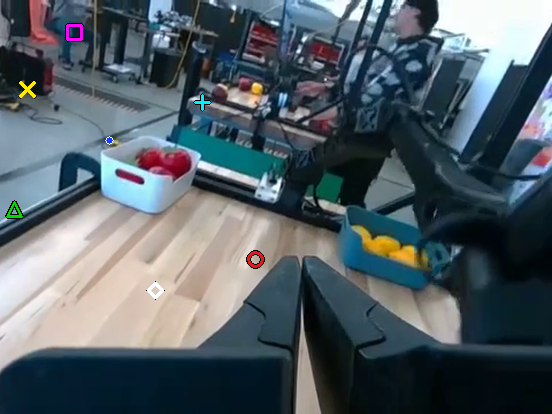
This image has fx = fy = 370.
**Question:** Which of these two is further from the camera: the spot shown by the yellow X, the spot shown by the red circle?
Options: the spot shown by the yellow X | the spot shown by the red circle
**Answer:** the spot shown by the yellow X

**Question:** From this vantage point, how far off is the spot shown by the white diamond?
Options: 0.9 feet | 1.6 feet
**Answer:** 1.6 feet

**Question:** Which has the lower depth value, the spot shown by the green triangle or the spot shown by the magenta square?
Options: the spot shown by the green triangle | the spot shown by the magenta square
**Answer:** the spot shown by the green triangle

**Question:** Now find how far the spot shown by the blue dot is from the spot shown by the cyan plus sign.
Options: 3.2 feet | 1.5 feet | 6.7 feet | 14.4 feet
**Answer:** 6.7 feet

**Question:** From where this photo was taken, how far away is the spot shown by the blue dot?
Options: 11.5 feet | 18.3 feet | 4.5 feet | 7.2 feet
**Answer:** 11.5 feet

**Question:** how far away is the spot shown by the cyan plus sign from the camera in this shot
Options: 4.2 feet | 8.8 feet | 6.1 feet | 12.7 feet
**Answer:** 6.1 feet

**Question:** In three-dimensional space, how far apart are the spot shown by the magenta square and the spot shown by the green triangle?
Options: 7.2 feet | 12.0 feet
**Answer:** 12.0 feet

